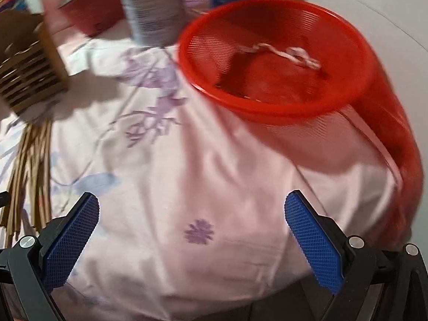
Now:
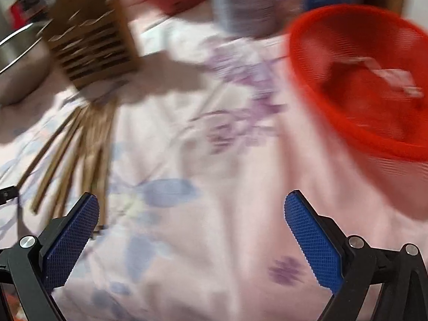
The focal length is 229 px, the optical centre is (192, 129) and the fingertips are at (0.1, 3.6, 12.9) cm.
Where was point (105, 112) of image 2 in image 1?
[42, 130]
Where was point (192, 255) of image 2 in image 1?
[119, 232]
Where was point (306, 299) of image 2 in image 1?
[222, 256]
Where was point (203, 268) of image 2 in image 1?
[129, 241]
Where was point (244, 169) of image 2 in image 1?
[155, 156]
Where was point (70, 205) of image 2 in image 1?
[25, 212]
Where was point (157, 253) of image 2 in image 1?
[92, 235]
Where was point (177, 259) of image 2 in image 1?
[108, 237]
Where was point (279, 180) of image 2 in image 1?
[184, 159]
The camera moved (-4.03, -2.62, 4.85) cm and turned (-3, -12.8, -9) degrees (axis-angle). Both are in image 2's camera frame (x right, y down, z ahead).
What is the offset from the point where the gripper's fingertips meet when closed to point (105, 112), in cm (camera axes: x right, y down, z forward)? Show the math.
Match in image 1: (42, 130)
Lens distortion: too large to triangulate
Depth by eye ≈ 33.6 cm
Right of the camera ≈ -13.4 cm
Down from the camera ≈ -2.5 cm
Offset = (right, down, depth) - fingertips = (-13.4, -2.5, 33.6) - (0.1, 3.6, 12.9) = (-13.5, -6.1, 20.7) cm
Would the fingertips close on that exact spot? no
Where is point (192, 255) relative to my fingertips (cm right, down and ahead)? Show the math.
Match in image 1: (119, 232)
Lens distortion: too large to triangulate
Depth by eye ≈ 18.3 cm
Right of the camera ≈ 0.0 cm
Down from the camera ≈ 11.4 cm
Offset = (right, down, depth) - fingertips = (0.0, 11.4, 18.3) - (0.1, 3.6, 12.9) = (-0.1, 7.8, 5.4) cm
Would the fingertips close on that exact spot? no
